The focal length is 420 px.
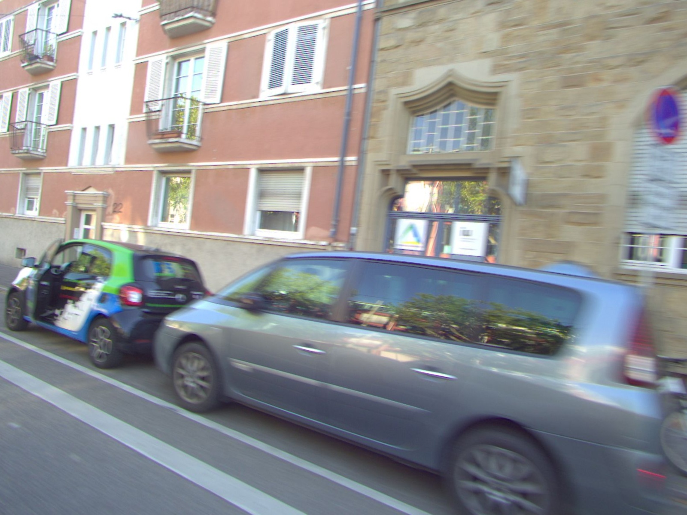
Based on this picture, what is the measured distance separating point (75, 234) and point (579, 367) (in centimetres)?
1508

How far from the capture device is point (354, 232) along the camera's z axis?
856cm

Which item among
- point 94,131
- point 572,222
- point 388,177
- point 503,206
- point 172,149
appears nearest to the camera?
point 572,222

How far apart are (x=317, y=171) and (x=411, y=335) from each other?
253 inches

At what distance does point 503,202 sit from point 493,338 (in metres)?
5.18

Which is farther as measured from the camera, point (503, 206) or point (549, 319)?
point (503, 206)

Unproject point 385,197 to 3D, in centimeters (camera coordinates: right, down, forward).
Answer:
(82, -113, 840)

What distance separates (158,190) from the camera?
11692 millimetres

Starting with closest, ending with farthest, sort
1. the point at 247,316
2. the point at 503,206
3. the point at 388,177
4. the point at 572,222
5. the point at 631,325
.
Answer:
the point at 631,325 < the point at 247,316 < the point at 572,222 < the point at 503,206 < the point at 388,177

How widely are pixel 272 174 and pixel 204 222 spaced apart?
2.26m

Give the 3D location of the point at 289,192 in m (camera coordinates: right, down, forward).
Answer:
(-1.23, -1.42, 9.58)

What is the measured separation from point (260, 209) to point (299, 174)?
1.28m

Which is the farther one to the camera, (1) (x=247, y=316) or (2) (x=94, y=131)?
(2) (x=94, y=131)

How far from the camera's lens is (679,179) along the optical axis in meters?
4.57

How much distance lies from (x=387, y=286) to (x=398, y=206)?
6452 mm

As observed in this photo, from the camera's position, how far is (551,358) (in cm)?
268

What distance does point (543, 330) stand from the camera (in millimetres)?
2668

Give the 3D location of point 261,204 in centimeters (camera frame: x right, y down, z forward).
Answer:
(-195, -119, 996)

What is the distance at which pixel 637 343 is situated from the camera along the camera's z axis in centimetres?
254

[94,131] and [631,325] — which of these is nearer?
[631,325]

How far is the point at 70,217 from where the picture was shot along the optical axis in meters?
13.5

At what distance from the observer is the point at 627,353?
2.54 metres

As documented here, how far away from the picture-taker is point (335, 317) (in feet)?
11.2
